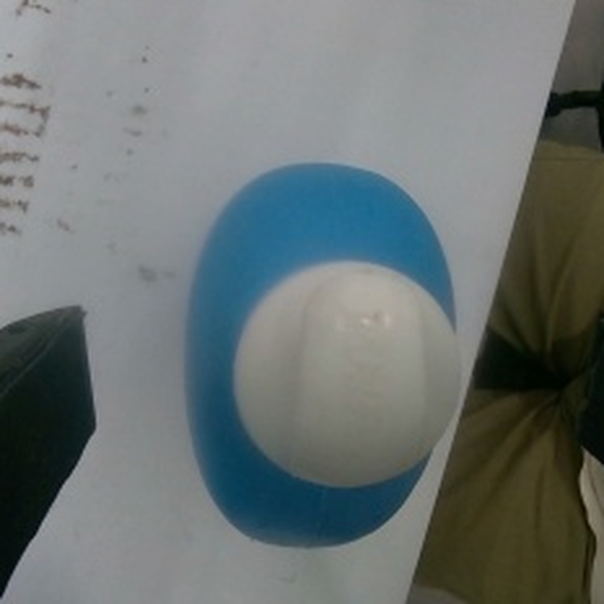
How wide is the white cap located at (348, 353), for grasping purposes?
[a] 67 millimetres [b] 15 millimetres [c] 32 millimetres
c
